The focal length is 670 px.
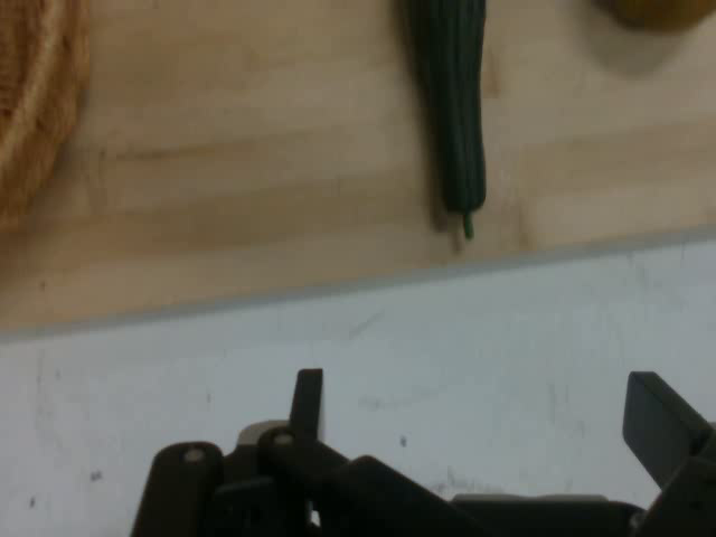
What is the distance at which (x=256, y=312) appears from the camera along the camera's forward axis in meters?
0.306

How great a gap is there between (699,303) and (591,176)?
2.81 inches

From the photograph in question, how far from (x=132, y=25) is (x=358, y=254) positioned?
0.149 m

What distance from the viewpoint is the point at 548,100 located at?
298 millimetres

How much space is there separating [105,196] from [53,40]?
0.072m

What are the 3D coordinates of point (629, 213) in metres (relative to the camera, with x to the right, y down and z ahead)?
(0.116, -0.024, 0.293)

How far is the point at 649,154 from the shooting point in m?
0.294

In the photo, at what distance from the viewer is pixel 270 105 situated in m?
0.307

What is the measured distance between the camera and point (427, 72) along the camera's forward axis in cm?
28.9

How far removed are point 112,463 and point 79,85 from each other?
0.171 metres

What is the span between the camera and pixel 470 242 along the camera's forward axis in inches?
11.77

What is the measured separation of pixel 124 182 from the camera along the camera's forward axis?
1.018ft

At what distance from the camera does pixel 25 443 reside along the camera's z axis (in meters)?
0.310

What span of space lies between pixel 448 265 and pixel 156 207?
0.135 meters

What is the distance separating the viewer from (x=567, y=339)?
0.968ft

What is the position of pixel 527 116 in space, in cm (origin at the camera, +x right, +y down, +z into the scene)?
(7.4, -6.6, 29.9)

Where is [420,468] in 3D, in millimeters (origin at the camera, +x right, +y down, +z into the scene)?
(27, 88, 296)

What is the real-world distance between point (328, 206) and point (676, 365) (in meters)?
0.165
